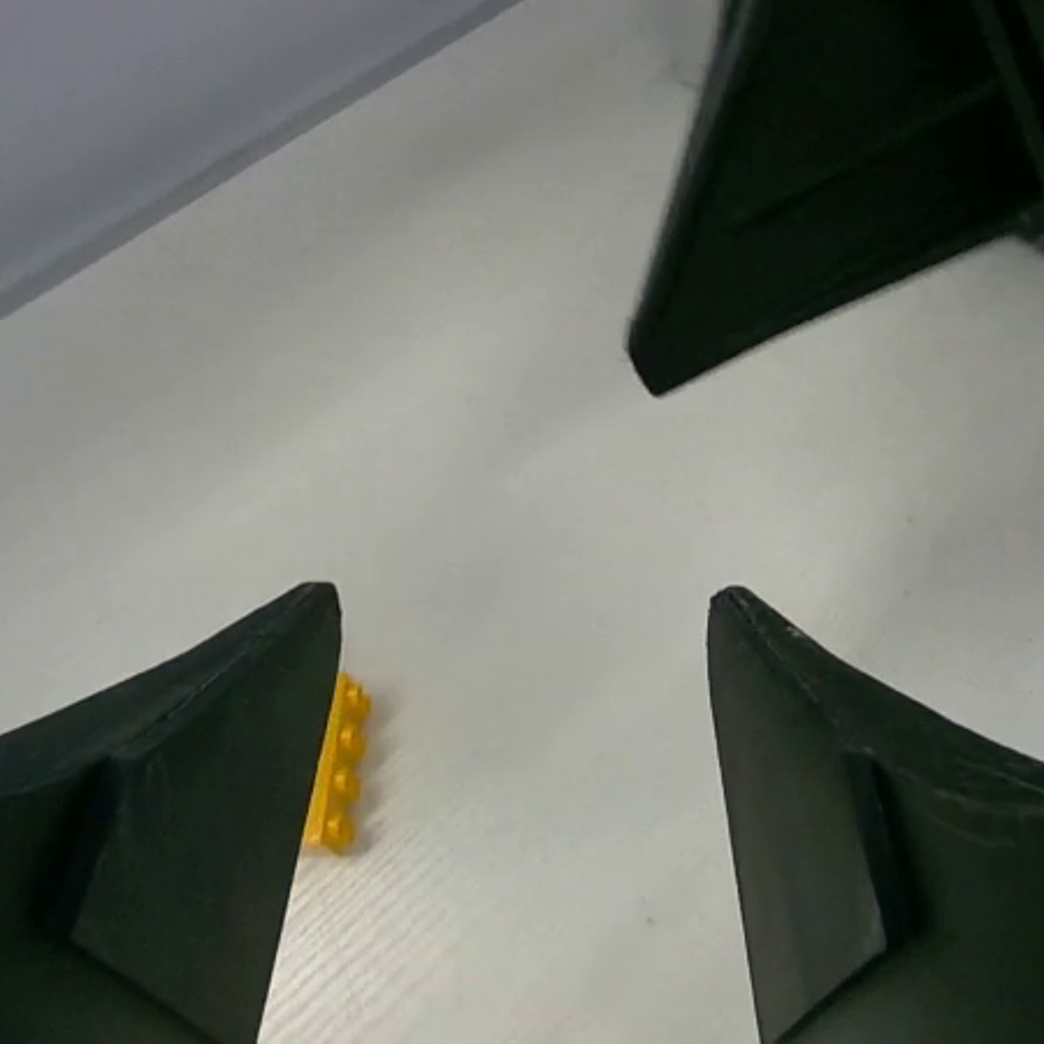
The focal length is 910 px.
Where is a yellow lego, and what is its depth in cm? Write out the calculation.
Position in the image: (330, 822)
Edge pixels: (327, 848), (358, 684)
Span in pixels = √((358 − 327)² + (848 − 684)²) = 167 px
Real span ≈ 5.9 cm
Distance from the camera = focal length × real span ÷ span in pixels = 910 × 5.9 ÷ 167 = 32.1 cm
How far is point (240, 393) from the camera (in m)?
0.443
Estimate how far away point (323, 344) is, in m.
0.457
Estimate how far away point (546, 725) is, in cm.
36.1
